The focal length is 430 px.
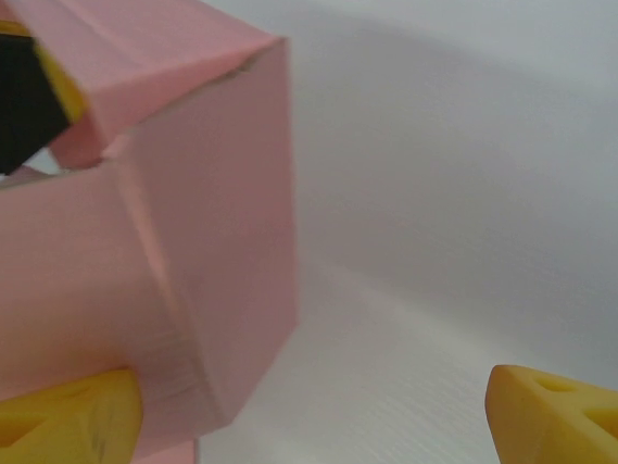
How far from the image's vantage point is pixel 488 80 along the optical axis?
0.896 ft

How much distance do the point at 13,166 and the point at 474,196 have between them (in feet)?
0.741

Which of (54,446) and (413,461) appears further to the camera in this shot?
(413,461)

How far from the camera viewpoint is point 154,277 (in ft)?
0.272

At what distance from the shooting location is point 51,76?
0.512 ft

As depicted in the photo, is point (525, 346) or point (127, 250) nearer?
point (127, 250)

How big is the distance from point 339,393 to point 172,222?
18.4 centimetres

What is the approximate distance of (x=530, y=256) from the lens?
22.9cm

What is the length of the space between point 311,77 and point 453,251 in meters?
0.168

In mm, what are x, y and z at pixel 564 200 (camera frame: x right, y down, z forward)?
(142, -18, 234)

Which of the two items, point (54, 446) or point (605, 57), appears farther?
point (605, 57)

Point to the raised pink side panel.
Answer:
(212, 262)

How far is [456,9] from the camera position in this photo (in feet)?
0.985

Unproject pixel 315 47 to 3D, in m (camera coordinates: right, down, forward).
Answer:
(0.005, -0.143, 0.326)

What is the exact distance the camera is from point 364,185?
0.896ft

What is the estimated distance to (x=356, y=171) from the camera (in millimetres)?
278

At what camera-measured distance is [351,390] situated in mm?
233

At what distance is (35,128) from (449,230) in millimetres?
207
